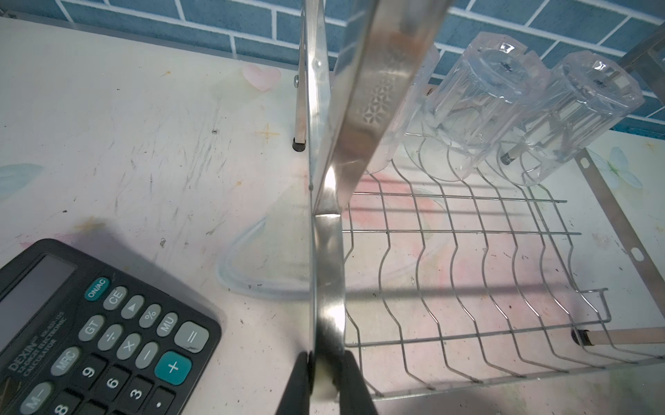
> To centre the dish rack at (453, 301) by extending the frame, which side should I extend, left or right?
right
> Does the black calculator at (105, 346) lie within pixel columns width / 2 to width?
no
